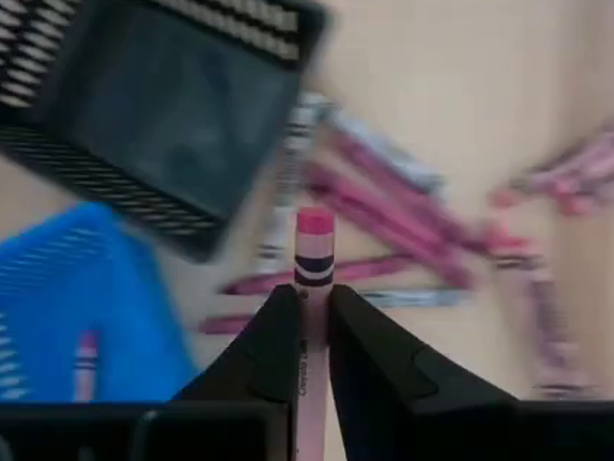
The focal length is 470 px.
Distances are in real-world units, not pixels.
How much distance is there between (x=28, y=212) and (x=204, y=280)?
0.106m

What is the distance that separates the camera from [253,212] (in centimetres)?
23.7

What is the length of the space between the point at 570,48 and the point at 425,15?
6.9cm

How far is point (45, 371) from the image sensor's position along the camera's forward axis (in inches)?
9.49

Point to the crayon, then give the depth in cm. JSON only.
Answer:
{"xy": [314, 225], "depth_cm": 10.0}

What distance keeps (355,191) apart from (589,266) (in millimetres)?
112

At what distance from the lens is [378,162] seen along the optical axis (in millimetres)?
228

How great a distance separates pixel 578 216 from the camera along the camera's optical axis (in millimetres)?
224

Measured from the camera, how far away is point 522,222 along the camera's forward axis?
226 mm

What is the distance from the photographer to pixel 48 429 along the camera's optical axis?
0.034 meters

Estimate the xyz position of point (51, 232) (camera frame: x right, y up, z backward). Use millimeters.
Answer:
(-106, -1, -187)

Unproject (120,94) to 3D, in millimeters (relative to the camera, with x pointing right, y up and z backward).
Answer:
(-100, 73, -243)

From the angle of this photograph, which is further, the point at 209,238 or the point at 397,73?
the point at 397,73

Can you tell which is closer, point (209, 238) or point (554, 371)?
point (209, 238)

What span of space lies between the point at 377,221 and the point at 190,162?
0.323 ft

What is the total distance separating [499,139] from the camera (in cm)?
22.8

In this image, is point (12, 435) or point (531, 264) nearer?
point (12, 435)

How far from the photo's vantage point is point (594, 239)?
0.733 feet
